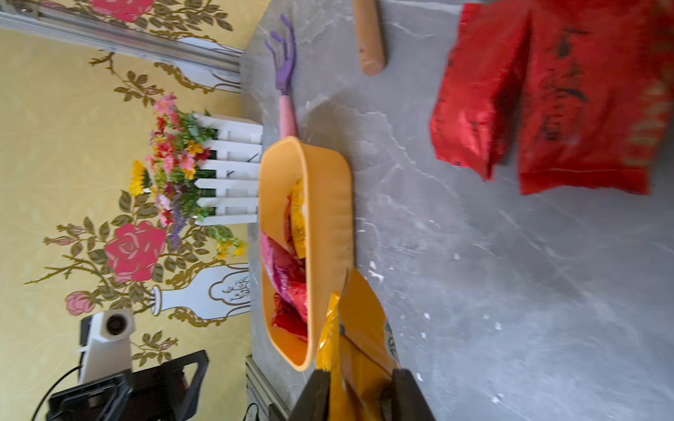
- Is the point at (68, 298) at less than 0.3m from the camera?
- Nope
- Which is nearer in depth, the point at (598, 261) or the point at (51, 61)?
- The point at (598, 261).
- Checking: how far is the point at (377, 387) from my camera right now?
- 0.082m from the camera.
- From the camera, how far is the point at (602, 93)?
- The depth is 0.119m.
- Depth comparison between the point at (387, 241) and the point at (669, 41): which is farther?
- The point at (387, 241), it's more distant.
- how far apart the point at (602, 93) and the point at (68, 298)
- roughly 0.857m
